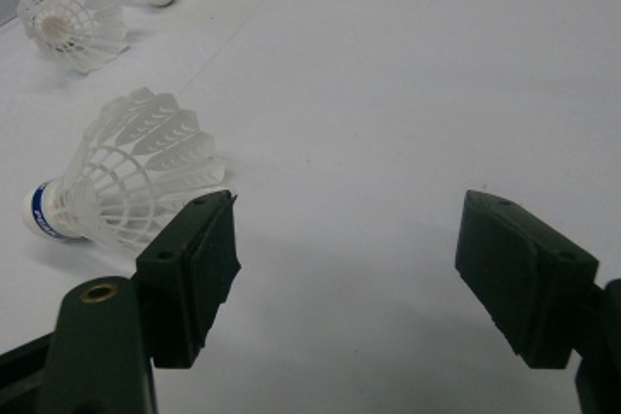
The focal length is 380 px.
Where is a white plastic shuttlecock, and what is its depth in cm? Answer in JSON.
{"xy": [145, 166], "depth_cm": 15.0}
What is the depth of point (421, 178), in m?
0.15
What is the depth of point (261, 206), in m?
0.16
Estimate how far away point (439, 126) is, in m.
0.17
